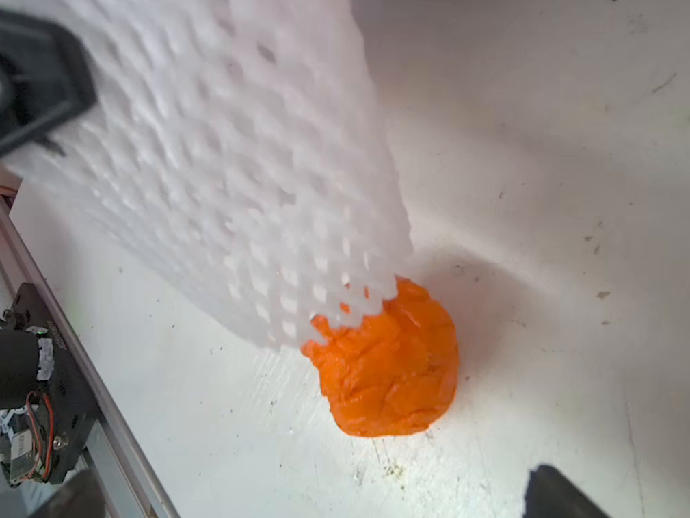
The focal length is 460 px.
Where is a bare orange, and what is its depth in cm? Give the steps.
Pixel: (384, 369)
Opposite edges: (324, 395), (456, 333)
Size in the image = sqrt((456 - 324)^2 + (395 - 333)^2) = 146 px
True size ≈ 5.3 cm
Depth = focal length * true size / size in the image = 460 * 5.3 / 146 = 16.7 cm
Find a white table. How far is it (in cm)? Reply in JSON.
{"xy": [608, 141], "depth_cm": 18.1}
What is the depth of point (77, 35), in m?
0.082
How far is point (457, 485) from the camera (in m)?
0.189
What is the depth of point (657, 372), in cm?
15.8
